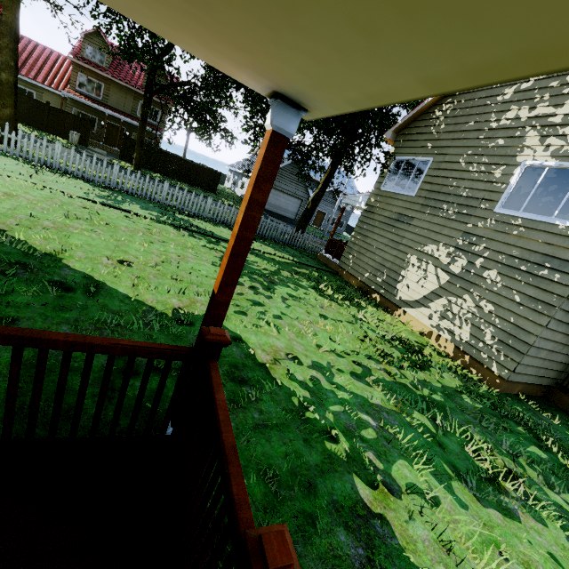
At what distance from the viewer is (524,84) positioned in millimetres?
7910

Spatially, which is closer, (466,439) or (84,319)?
(84,319)

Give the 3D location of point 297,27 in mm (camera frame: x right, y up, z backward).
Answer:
(44, 887, -980)

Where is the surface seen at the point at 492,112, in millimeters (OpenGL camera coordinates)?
(6254, 5182, -8570)

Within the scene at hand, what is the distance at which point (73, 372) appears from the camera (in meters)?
2.85

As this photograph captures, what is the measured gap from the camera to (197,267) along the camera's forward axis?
7047 millimetres

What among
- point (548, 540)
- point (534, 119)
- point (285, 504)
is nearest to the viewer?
point (285, 504)

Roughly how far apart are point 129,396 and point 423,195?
10.6 m

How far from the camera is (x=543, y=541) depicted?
3.15 metres

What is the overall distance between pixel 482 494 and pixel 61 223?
8.74 m

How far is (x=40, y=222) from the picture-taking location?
586 centimetres

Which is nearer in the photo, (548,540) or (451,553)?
(451,553)

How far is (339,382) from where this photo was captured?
4.58m

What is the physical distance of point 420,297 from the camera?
30.6ft

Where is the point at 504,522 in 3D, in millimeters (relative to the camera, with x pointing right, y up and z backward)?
(2468, -2668, -3191)

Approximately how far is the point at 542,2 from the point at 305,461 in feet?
11.0

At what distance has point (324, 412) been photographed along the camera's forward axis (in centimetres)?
375

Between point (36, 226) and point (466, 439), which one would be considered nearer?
point (466, 439)

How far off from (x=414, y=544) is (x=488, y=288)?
22.9 ft

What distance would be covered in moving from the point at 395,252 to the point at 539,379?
5516 mm

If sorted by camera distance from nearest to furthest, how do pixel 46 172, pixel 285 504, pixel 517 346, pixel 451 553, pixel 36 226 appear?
1. pixel 285 504
2. pixel 451 553
3. pixel 36 226
4. pixel 517 346
5. pixel 46 172

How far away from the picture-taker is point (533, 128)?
7488mm

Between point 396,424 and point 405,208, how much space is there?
870 centimetres
